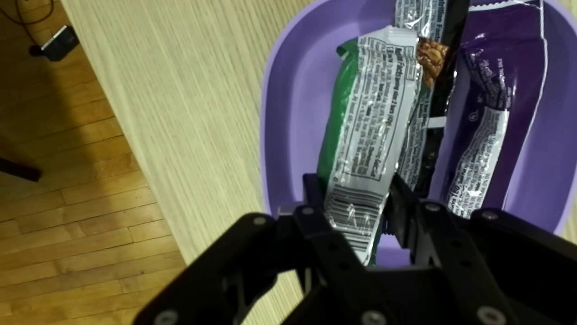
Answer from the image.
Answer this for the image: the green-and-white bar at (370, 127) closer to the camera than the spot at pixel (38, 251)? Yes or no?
Yes
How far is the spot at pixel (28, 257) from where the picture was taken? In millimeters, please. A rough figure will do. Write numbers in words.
One thousand one hundred seventy-eight millimetres
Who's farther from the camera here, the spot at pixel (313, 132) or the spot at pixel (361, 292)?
The spot at pixel (313, 132)
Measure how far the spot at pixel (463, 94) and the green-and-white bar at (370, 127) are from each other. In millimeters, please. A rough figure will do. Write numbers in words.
Ninety-nine millimetres
